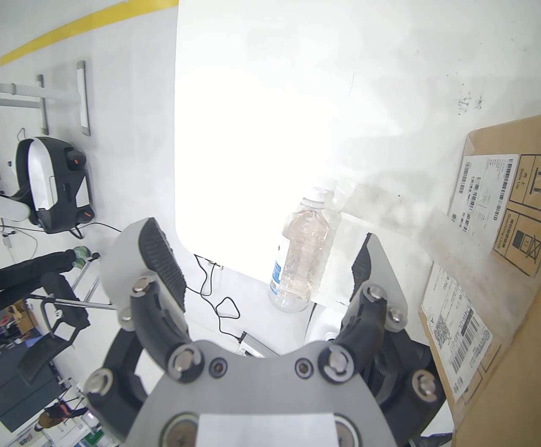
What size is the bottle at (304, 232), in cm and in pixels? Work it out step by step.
True size ≈ 18.3 cm
Endpoints: (285, 311), (316, 188)
Size in the image = √((316 − 285)² + (311 − 188)²) = 127 px
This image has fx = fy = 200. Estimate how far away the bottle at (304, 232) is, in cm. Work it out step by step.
Depth = focal length × true size / size in the image = 200 × 18.3 / 127 = 28.8 cm
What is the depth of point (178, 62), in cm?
31.4
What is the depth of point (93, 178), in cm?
146.8
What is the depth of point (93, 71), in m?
1.197
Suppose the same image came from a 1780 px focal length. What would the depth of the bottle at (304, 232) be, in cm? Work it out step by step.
Depth = focal length × true size / size in the image = 1780 × 18.3 / 127 = 256.5 cm
